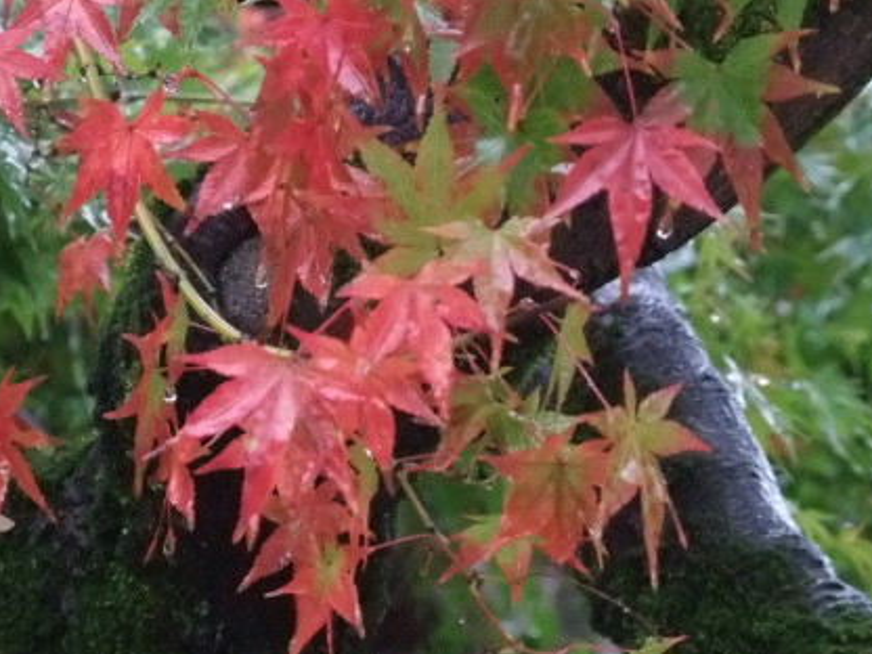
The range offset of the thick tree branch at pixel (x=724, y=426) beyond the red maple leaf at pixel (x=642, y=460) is 238 mm.
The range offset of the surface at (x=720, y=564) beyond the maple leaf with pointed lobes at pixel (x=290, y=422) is 270 mm.
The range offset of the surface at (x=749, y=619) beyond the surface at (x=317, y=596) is 160 mm.
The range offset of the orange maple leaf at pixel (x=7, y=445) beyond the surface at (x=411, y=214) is 134 mm.
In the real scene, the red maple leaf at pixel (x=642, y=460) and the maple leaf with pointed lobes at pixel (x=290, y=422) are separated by 119 mm, point to point.
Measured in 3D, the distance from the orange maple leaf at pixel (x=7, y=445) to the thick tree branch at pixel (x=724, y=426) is 281 mm.
